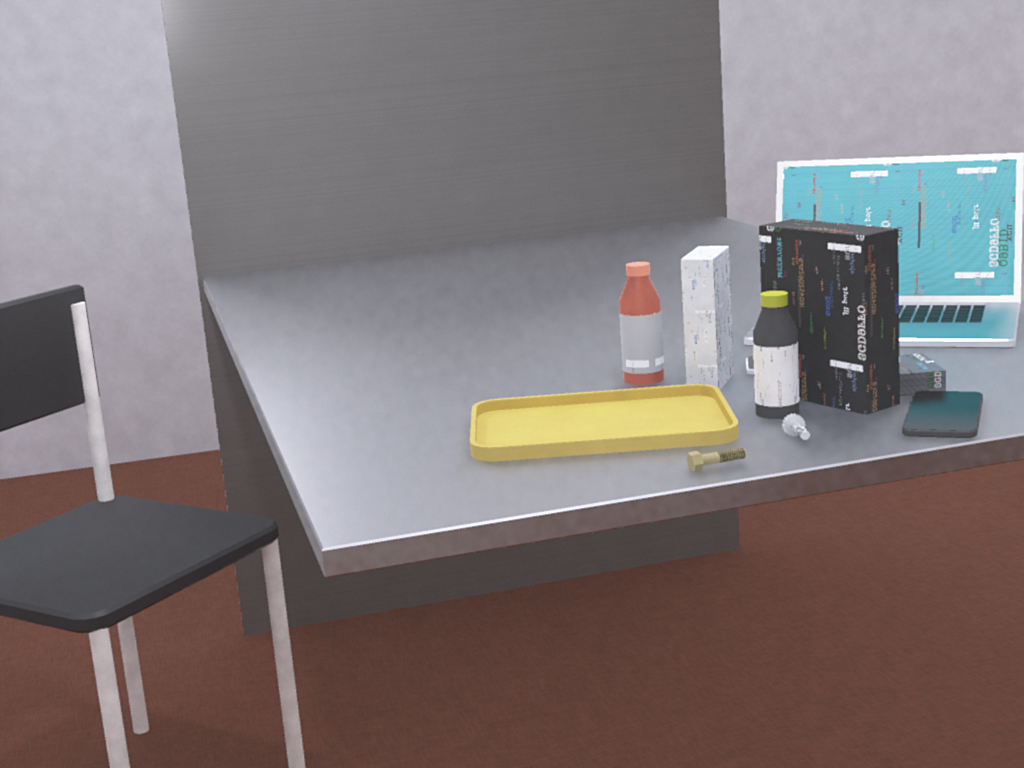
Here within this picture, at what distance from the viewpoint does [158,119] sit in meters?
4.284

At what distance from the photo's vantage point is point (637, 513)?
1442mm

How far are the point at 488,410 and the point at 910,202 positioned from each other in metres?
0.794

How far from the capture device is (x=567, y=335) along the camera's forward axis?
2.168m

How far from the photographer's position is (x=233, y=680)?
9.580 feet

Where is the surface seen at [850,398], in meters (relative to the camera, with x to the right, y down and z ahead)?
(0.387, 0.017, 1.666)

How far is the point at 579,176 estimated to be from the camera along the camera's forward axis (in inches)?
122.17

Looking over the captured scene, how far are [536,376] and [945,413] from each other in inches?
21.99

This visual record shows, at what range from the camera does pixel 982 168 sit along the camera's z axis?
7.001 ft

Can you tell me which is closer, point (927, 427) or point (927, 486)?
point (927, 427)

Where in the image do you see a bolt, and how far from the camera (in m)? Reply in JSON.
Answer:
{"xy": [713, 458], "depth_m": 1.504}

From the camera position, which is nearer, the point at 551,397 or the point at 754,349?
the point at 754,349

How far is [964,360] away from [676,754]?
3.199ft

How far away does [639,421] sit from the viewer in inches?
66.34

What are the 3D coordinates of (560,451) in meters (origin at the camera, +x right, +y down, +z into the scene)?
(0.053, 0.074, 1.585)

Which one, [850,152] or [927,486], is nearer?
[927,486]

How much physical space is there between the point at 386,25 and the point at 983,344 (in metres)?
1.498

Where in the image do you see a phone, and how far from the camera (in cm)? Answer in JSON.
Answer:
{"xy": [943, 414], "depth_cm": 160.4}

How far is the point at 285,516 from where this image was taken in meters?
3.096
